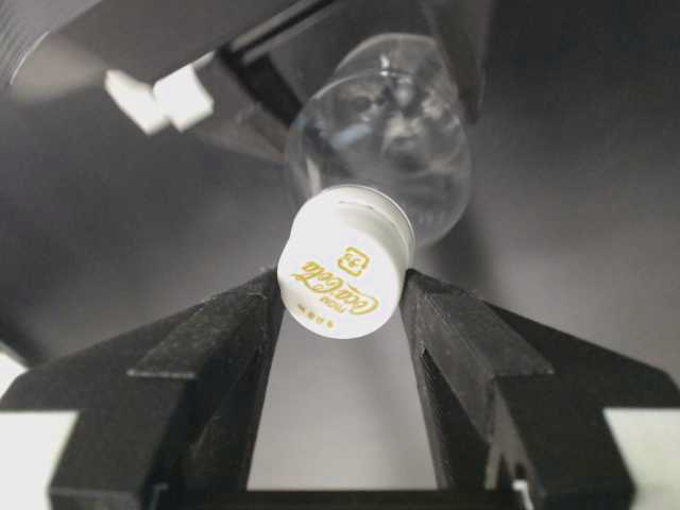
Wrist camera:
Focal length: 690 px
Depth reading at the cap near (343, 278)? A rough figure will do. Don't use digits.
one hundred fifty-one millimetres
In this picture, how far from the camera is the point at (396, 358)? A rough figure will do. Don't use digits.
three hundred eighty-four millimetres
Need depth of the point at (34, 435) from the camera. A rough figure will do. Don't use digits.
seventy-nine millimetres
